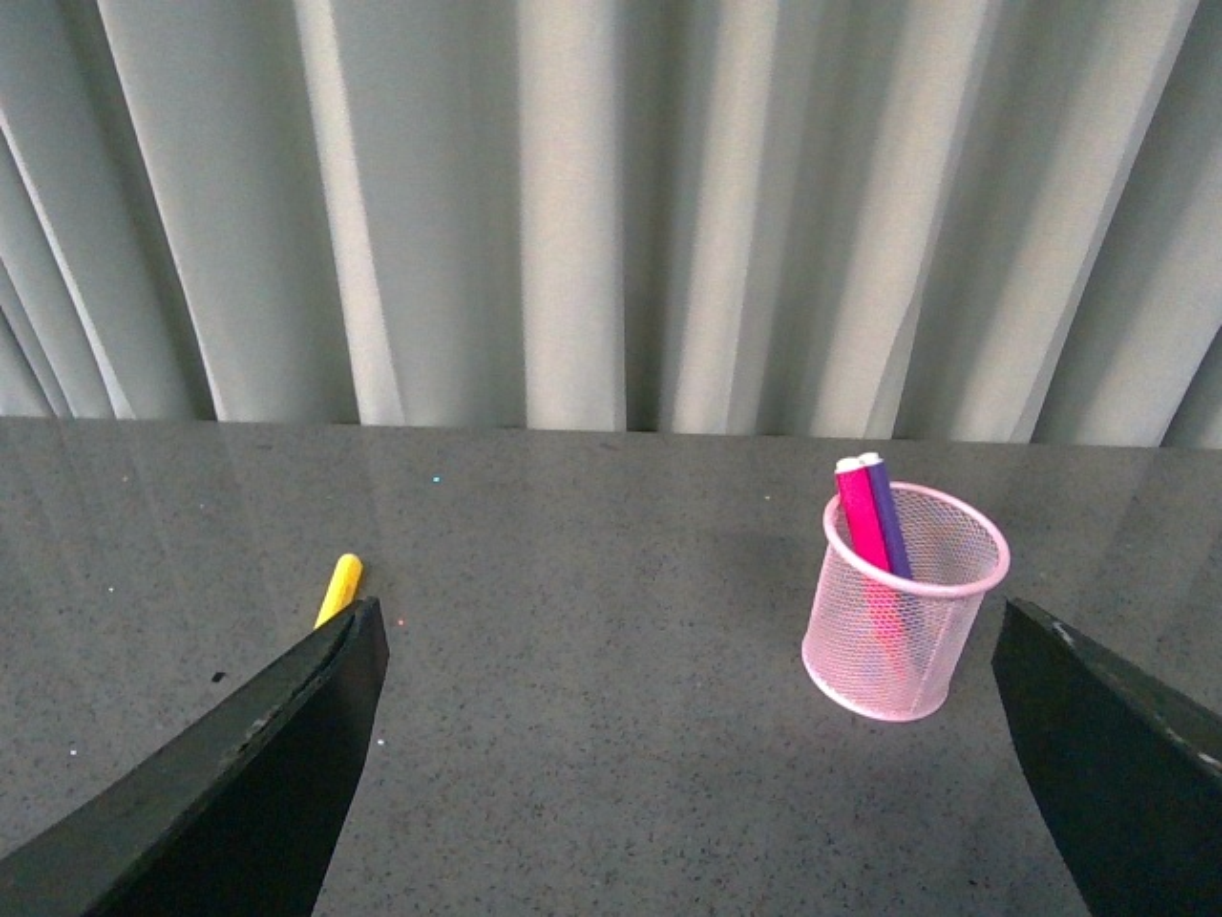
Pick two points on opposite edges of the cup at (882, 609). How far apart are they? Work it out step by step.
True size ≈ 12.7 cm
Endpoints: (838, 701), (940, 492)
Size in pixels = √((940 - 838)² + (701 - 492)²) = 233 px
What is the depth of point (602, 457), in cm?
63.6
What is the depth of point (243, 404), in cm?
65.5
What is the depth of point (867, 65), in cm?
54.0
